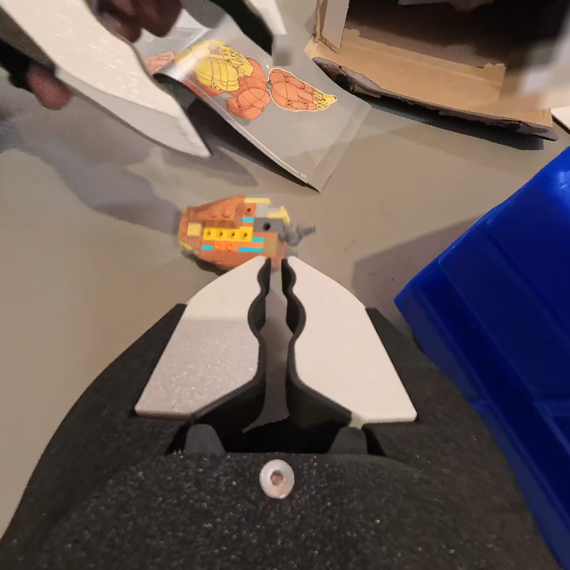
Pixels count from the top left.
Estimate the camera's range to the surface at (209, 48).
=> 225mm.
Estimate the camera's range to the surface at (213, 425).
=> 67mm.
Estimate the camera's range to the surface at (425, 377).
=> 75mm.
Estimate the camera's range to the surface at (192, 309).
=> 93mm.
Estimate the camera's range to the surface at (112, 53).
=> 100mm.
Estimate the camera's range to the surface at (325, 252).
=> 215mm.
